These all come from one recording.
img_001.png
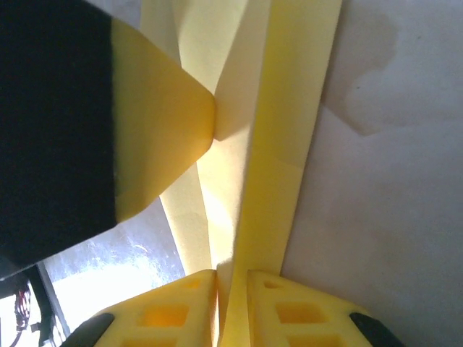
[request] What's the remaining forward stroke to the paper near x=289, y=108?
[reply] 1.0cm
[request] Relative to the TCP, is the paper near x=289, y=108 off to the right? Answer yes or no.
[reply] yes
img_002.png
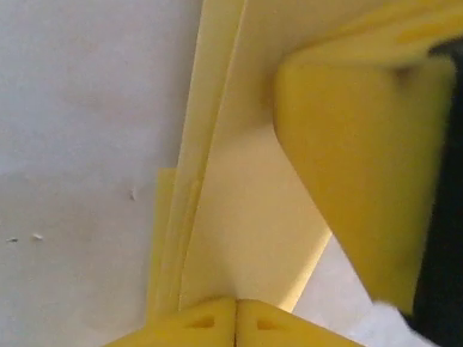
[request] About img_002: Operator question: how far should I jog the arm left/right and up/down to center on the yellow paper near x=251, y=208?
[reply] right 0.3cm and up 2.3cm
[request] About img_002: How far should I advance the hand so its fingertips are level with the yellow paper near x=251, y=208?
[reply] 0.7cm
